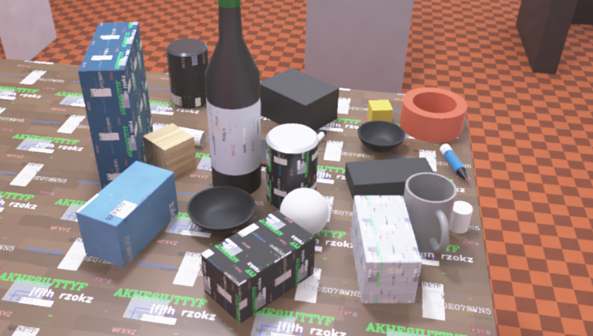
Is the distance from the camera to the surface at 125,158 smaller than the distance from the camera to the box at 299,100? True or false?
True.
distance from camera to the surface at 350,23?
Maybe 2344 mm.
How distant is the mug at 430,212 from the surface at 81,215?
They're about 443 mm apart.
how far away is the can at 290,161 from the camera in this shot
Looks like 834 mm.
For this image, is the camera closer to the surface at 18,317 or not, when compared with the surface at 238,112? True or false?
True.
